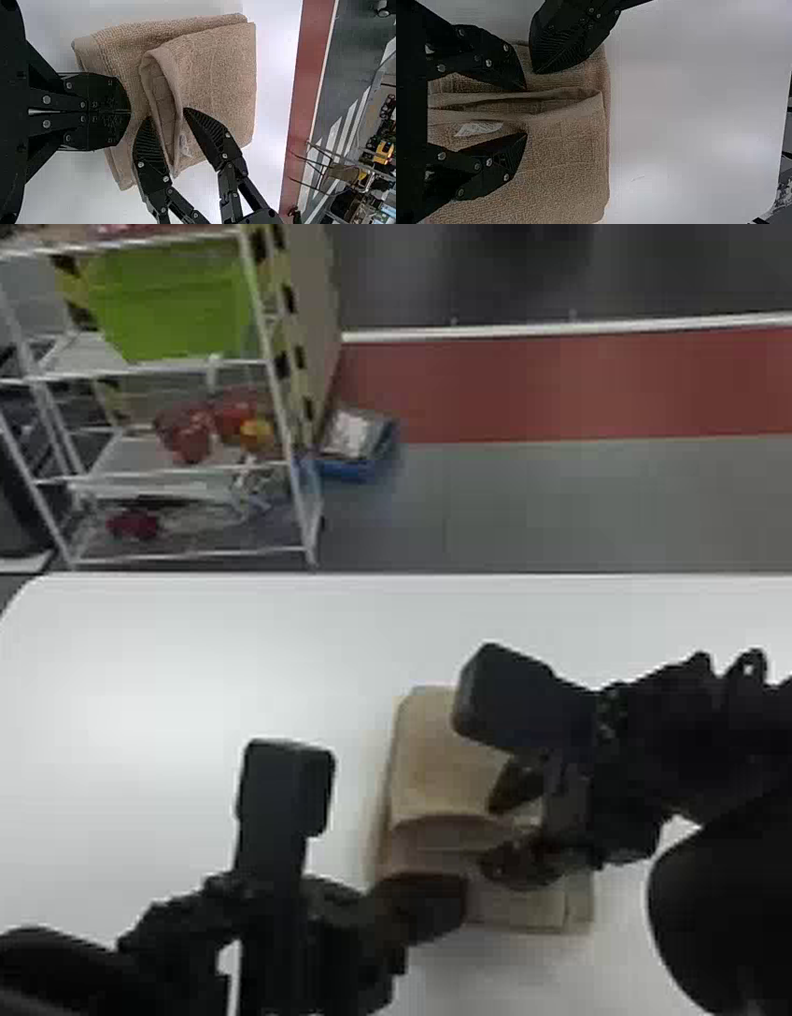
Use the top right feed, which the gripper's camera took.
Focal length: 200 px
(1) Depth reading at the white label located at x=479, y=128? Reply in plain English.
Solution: It's roughly 187 millimetres from the lens.
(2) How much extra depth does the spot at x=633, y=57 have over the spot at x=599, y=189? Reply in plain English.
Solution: About 38 millimetres further away.
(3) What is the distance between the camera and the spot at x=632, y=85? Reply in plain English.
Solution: The camera is 279 millimetres from the spot at x=632, y=85.
